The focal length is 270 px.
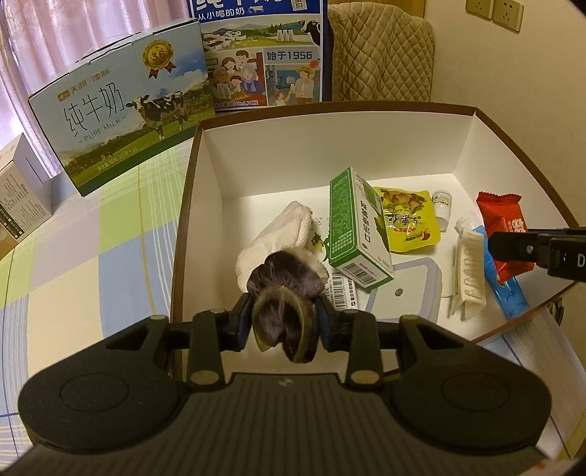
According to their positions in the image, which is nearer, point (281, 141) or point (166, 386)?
point (166, 386)

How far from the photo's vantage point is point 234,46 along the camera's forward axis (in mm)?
378

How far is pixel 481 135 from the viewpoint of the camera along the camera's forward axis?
272 millimetres

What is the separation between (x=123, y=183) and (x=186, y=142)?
0.13 m

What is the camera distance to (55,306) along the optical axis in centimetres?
25.0

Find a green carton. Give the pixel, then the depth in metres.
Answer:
[353, 219], 0.227 metres

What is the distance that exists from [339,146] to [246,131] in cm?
10.5

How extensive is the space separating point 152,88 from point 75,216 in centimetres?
23.4

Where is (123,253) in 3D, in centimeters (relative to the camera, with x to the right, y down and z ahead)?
(-20.2, 2.6, 29.7)

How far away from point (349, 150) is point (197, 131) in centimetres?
17.1

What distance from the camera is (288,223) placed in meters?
0.23

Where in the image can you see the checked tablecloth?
(91, 238)

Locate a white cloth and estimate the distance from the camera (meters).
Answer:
(278, 230), 0.227 meters

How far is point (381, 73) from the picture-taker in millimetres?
576

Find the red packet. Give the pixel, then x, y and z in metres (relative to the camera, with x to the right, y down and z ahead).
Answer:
[500,217], at (0.154, -0.011, 0.152)

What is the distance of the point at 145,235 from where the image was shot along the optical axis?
0.31 m

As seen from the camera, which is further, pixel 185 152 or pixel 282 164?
pixel 185 152

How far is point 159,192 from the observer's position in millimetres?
359

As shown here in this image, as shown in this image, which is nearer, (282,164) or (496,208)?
(496,208)

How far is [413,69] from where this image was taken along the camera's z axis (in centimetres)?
61.0

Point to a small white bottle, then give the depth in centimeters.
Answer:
[442,204], 28.4 centimeters

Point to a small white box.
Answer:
(20, 190)

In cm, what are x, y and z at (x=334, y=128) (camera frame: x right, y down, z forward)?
(5.2, -11.3, 27.7)
